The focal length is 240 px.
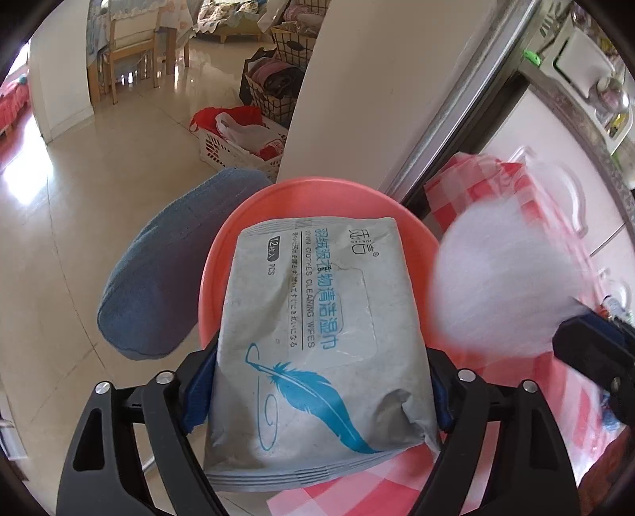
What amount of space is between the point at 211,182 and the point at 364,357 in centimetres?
19.7

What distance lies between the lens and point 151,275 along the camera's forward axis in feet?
0.550

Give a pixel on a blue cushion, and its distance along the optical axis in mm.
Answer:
[167, 270], 179 mm

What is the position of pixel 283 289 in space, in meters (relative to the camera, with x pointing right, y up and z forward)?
(-0.015, -0.012, 0.106)

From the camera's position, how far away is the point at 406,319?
9.0 centimetres

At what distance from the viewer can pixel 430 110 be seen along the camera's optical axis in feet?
0.660

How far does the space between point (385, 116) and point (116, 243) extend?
2.796 feet

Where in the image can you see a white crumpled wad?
(496, 278)

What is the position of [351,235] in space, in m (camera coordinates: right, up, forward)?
(0.016, 0.014, 0.125)

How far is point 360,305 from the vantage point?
0.098 metres

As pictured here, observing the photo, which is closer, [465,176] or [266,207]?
[266,207]

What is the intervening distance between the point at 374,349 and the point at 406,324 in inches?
0.64

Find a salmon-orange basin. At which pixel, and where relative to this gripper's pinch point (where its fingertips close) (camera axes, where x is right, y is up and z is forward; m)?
[254, 214], offset (-0.048, 0.070, 0.046)

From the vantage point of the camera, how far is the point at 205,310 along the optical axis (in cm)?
11.9

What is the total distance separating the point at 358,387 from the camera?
7.5 cm

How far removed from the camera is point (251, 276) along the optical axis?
0.365 feet

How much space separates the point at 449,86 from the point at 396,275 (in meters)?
0.216

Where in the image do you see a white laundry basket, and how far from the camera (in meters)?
(236, 151), 0.738 meters

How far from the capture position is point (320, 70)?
0.286 m

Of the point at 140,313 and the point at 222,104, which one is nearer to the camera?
the point at 140,313

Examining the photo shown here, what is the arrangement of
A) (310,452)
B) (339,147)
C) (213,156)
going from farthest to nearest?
(213,156), (339,147), (310,452)
